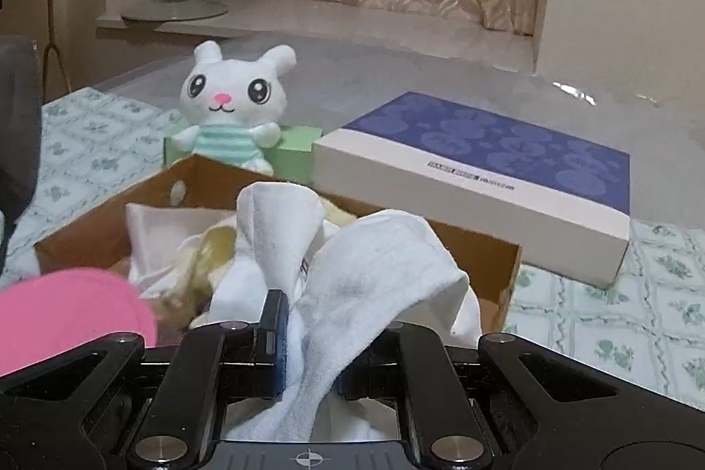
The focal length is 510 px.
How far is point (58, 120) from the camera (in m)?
0.72
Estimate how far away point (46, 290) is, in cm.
22.2
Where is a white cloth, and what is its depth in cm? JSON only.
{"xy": [371, 274], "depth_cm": 12.2}
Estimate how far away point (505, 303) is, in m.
0.33
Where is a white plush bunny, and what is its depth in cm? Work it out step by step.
Location: (232, 103)
Edge pixels: (182, 90), (283, 111)
Span in pixels = √((283 − 182)² + (111 − 90)²) = 103 px
Physical span ≈ 12.1 cm
Depth = focal length × physical span / span in pixels = 510 × 12.1 / 103 = 59.9 cm
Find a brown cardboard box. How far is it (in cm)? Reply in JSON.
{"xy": [97, 240], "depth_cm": 41.7}
